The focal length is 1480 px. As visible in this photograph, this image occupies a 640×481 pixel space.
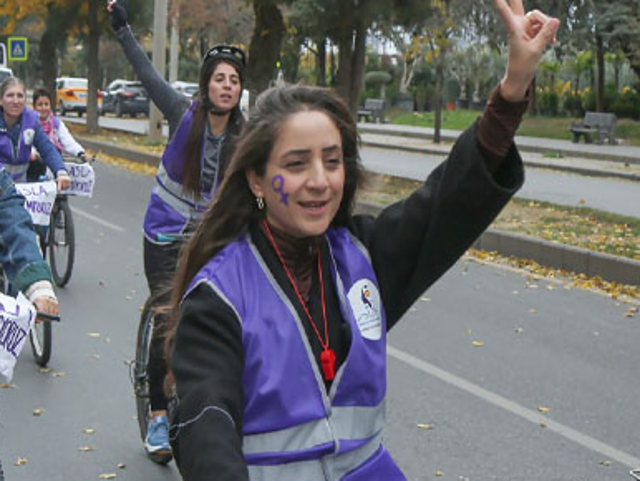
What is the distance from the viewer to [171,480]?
675 centimetres

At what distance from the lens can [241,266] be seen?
2.78 metres

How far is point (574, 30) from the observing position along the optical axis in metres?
53.3

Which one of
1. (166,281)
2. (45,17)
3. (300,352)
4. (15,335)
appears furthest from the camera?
(45,17)

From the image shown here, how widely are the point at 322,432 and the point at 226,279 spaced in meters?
0.34

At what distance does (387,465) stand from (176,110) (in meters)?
4.88

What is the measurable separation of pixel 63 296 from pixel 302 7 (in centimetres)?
4076

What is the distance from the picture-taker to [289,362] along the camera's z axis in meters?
2.67

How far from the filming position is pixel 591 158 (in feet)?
124

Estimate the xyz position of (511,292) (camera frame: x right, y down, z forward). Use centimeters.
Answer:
(174, 47, 1343)

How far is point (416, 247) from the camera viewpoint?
2933mm

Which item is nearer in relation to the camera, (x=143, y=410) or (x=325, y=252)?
(x=325, y=252)

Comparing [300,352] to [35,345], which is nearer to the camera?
[300,352]

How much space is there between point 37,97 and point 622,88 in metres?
48.4

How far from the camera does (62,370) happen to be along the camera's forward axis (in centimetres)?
926

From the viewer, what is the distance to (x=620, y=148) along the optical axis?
41.1m

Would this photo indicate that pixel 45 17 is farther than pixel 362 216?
Yes

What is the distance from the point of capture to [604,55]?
54.8m

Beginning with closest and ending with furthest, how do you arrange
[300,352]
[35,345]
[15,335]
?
[300,352], [15,335], [35,345]

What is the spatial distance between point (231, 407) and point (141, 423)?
16.3 ft

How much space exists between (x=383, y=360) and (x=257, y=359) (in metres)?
0.25

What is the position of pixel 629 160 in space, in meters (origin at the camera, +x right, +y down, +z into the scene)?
(7.53, -1.96, 35.98)

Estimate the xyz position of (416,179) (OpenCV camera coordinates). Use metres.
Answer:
(1.63, -1.02, 24.90)
